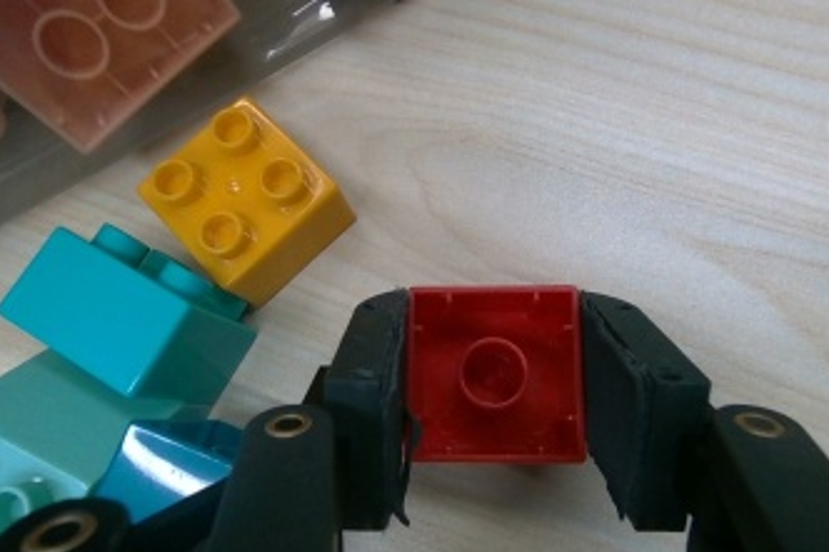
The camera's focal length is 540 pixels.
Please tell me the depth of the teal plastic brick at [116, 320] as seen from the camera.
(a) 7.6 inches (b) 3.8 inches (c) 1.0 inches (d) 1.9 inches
b
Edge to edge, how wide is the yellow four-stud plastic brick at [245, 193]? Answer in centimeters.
3.1 centimeters
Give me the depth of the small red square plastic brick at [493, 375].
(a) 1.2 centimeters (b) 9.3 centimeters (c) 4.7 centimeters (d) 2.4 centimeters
b
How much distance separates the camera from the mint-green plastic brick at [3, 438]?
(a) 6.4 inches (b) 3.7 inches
b
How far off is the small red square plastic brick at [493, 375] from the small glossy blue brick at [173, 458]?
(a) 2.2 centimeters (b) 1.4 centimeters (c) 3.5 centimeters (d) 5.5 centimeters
d
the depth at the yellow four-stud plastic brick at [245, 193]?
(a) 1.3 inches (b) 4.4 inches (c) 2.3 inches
b
